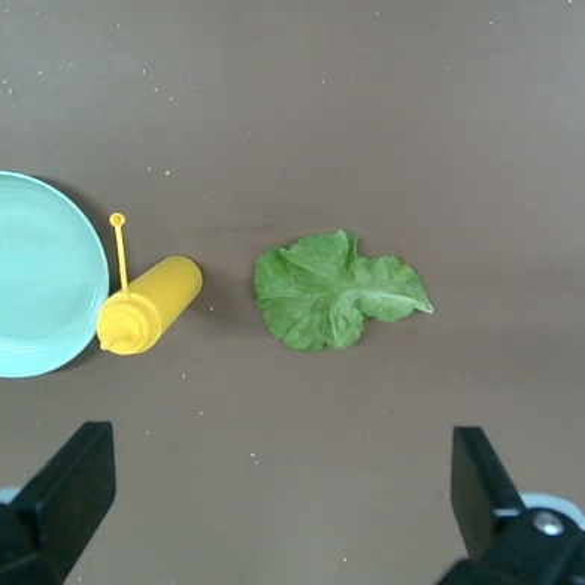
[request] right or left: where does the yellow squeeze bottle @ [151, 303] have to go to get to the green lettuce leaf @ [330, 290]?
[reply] Right.
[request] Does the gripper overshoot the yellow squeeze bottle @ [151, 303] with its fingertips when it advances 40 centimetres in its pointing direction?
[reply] Yes.
